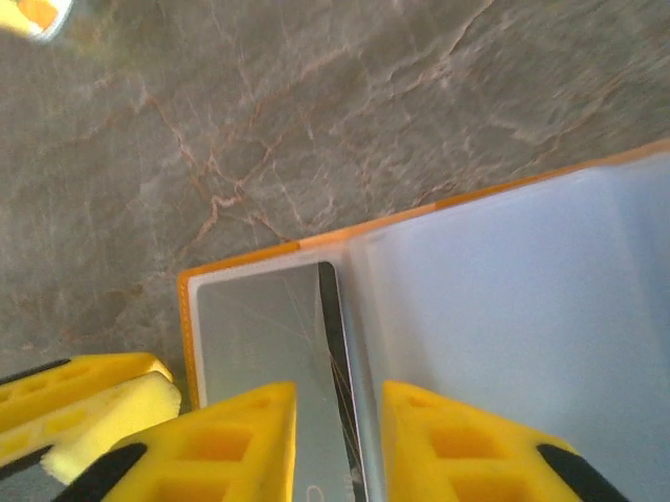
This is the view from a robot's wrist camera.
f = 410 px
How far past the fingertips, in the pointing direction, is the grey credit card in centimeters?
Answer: 3.0 centimetres
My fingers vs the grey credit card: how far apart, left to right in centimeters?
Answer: 2.1 centimetres to the left
